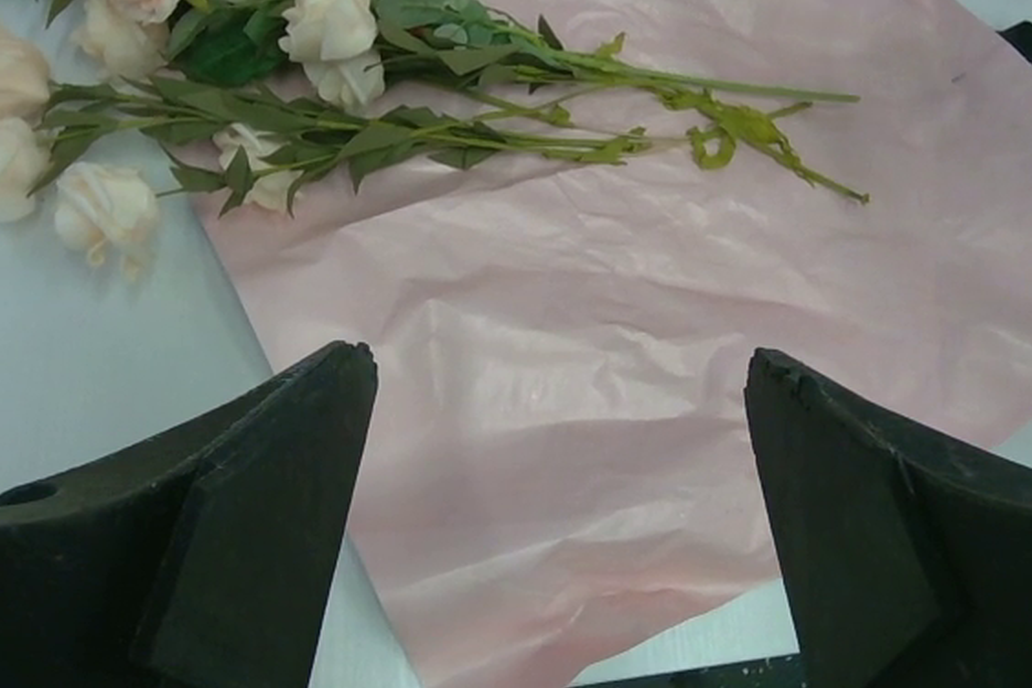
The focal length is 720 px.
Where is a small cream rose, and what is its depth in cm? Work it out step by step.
Location: (15, 156)
Opposite edges: (17, 119), (17, 218)
Size in the image = 218 - 119 = 99 px
Real size ≈ 4.2 cm
Distance = focal length * real size / size in the image = 720 * 4.2 / 99 = 30.5 cm
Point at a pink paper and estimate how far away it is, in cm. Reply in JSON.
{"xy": [564, 321], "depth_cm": 37.3}
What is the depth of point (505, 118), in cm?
41.1
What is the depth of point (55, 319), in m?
0.310
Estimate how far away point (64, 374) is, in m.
0.304
